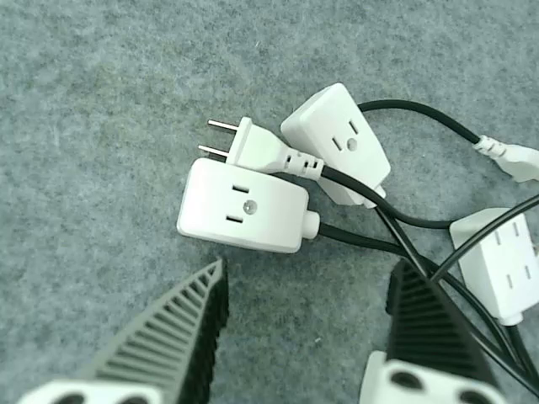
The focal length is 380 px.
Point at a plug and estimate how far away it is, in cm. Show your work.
Location: (234, 205)
Endpoints: (183, 193), (319, 225)
Size in the image = sqrt((319 - 183)**2 + (225 - 193)**2) = 140 px
Physical size ~ 5.7 cm
Depth = focal length * physical size / size in the image = 380 * 5.7 / 140 = 15.5 cm
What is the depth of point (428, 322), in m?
0.090
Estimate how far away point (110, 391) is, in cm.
7.1
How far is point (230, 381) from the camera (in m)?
0.151
